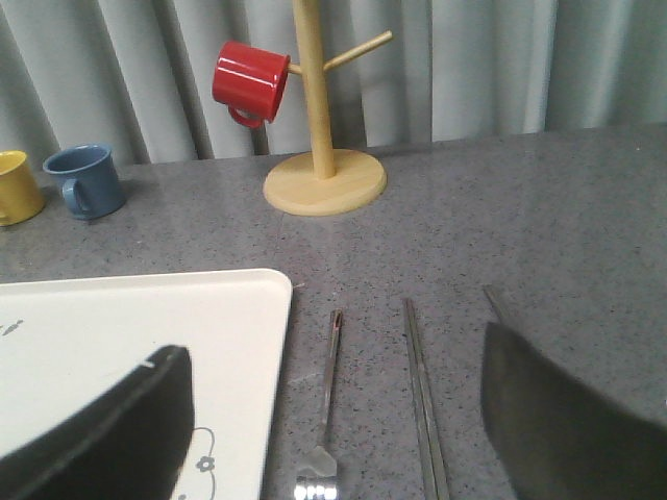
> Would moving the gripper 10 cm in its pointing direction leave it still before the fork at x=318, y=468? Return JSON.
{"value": true}
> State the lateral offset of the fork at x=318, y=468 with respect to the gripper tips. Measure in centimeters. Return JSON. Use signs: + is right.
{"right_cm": -1.2}
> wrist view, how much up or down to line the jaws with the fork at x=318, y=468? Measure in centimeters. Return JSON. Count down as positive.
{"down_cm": 17.7}
